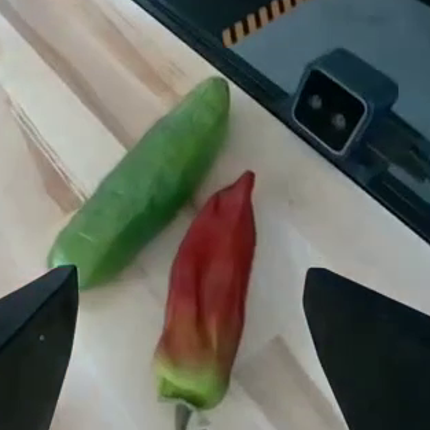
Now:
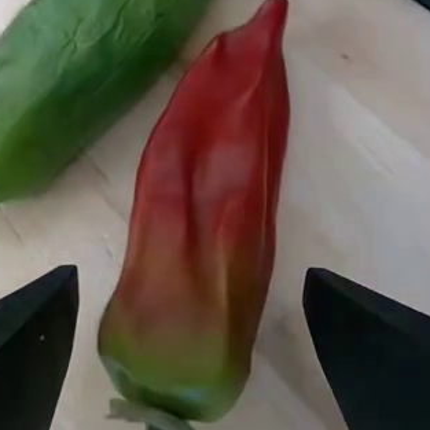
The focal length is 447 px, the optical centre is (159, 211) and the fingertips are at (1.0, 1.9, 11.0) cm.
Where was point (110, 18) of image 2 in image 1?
[155, 187]
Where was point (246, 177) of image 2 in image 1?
[228, 282]
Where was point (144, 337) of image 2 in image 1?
[177, 363]
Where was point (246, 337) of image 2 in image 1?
[227, 366]
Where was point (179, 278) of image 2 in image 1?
[192, 335]
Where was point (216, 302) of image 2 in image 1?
[211, 348]
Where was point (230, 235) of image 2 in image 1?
[218, 313]
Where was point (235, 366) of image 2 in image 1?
[222, 380]
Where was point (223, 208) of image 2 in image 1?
[215, 298]
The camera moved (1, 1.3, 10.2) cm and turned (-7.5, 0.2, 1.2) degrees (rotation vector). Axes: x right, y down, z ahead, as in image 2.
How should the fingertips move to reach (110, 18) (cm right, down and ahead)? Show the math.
In image 1: (155, 187)
Lens distortion: small
Corrected for the turn = (155, 187) rotated by (7.5, -0.2, -1.2) degrees = (152, 128)
Disparity in y = 128 - 18 = 110 px
Pixels from centre = 128 - 211 = -83 px
Depth = (focal length * move down - pixels from centre * move ahead) / disparity = (447 * 1.3 - (-83) * 10.2) / 110 = (581.1 - (-846.6)) / 110 = 1427.7 / 110 = 13.0 cm
Right of the camera = (x - centre x) * depth / focal length = (110 - 159) * 13.0 / 447 = -1.4 cm
Down from the camera = (y - centre y) * depth / focal length = (18 - 211) * 13.0 / 447 = -5.6 cm
From the fingertips = (right, down, depth) - fingertips = (-1.4, -5.6, 13.0) - (1.0, 1.9, 11.0) = (-2.4, -7.5, 2.0) cm
Would the fingertips close on that exact spot? no
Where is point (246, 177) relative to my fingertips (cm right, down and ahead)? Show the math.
In image 1: (228, 282)
Lens distortion: small
Corrected for the turn = (228, 282) rotated by (7.5, -0.2, -1.2) degrees = (226, 221)
Disparity in y = 221 - 177 = 44 px
Pixels from centre = 221 - 211 = 10 px
Depth = (focal length * move down - pixels from centre * move ahead) / disparity = (447 * 1.3 - 10 * 10.2) / 44 = (581.1 - 102) / 44 = 479.1 / 44 = 10.9 cm
Right of the camera = (x - centre x) * depth / focal length = (246 - 159) * 10.9 / 447 = 2.1 cm
Down from the camera = (y - centre y) * depth / focal length = (177 - 211) * 10.9 / 447 = -0.8 cm
From the fingertips = (right, down, depth) - fingertips = (2.1, -0.8, 10.9) - (1.0, 1.9, 11.0) = (1.1, -2.7, -0.1) cm
Would the fingertips close on that exact spot? no
